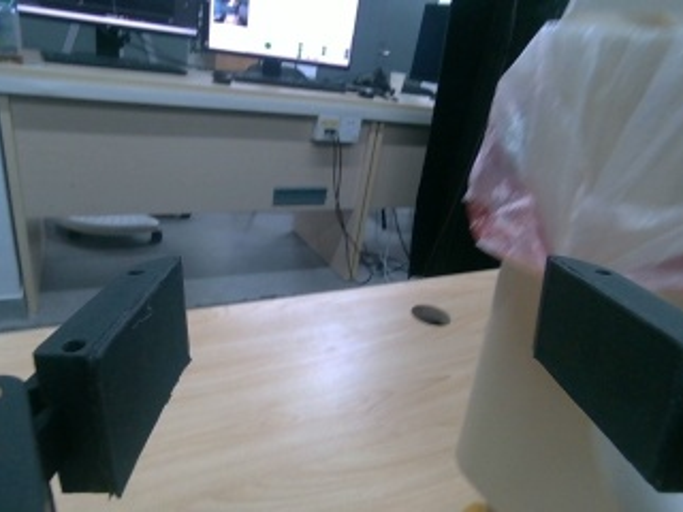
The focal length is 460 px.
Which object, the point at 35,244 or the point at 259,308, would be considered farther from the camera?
the point at 35,244

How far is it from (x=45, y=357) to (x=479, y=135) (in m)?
1.58

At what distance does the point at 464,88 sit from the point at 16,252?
1.47m

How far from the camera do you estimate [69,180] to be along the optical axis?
132.7cm

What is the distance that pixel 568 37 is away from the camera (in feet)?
0.56

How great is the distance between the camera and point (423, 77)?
235.0cm

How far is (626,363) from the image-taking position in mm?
78

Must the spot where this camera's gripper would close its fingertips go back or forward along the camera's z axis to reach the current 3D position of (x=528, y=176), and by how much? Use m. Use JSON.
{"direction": "forward", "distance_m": 0.064}

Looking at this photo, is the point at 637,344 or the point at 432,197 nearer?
the point at 637,344

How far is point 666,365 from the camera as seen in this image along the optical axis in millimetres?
70

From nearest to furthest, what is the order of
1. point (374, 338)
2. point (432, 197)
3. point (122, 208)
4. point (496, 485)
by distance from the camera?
point (496, 485) → point (374, 338) → point (122, 208) → point (432, 197)

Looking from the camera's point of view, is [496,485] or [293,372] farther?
[293,372]

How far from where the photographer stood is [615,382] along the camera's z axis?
3.18 inches

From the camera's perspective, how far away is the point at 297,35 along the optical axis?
5.876ft

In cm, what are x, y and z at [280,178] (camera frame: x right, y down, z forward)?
(-21.8, -27.7, 163.8)

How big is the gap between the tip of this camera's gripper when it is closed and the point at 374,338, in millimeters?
419

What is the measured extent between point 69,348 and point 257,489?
0.30m

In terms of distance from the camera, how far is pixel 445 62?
4.704ft

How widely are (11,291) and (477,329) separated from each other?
1.41 m

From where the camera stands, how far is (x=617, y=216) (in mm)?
147

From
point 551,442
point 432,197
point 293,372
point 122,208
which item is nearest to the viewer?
point 551,442

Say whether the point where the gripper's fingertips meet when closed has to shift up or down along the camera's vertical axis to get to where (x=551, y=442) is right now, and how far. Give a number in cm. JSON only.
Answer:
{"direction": "down", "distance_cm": 7.4}

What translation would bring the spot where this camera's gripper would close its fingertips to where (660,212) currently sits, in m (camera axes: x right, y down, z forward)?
(0.089, -0.020, 0.025)

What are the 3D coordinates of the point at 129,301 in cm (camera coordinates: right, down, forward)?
(-3.7, 0.8, 7.8)

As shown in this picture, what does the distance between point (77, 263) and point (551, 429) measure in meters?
1.91

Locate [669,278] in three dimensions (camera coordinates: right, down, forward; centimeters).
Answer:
(9.1, 0.6, 13.3)

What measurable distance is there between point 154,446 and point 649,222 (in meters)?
0.34
